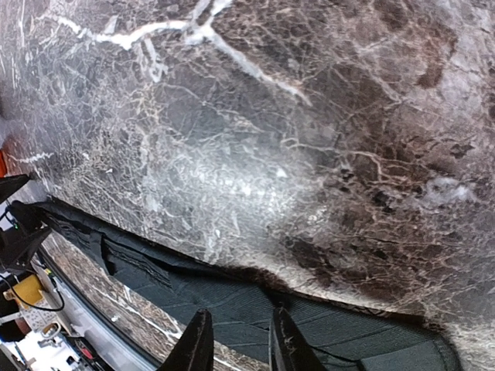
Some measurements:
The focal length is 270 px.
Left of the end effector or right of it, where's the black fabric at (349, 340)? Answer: right
